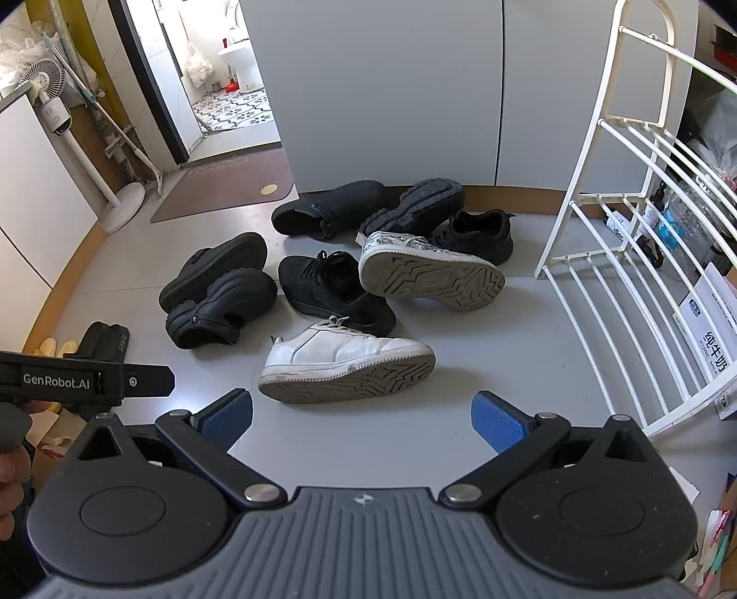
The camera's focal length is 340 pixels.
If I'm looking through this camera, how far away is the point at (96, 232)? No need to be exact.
102 centimetres
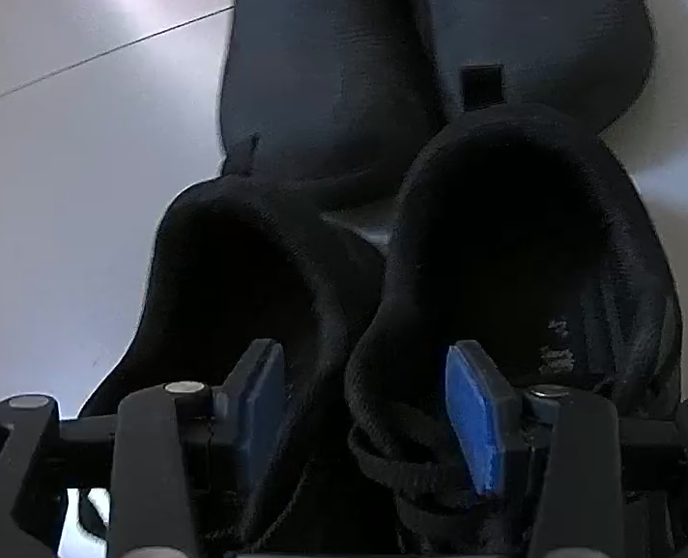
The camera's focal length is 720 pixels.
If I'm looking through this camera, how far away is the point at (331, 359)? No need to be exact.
22 centimetres
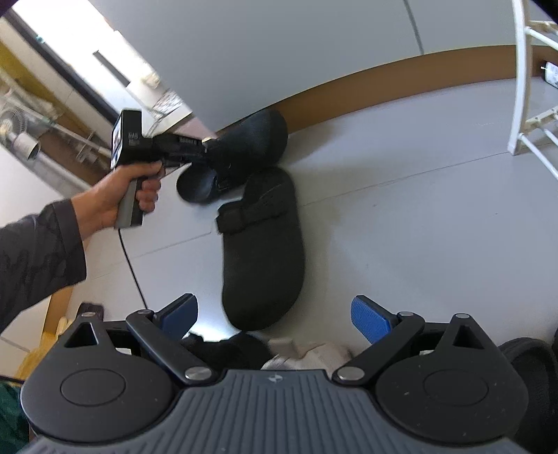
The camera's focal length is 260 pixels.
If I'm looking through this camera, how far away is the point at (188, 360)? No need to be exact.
6 centimetres
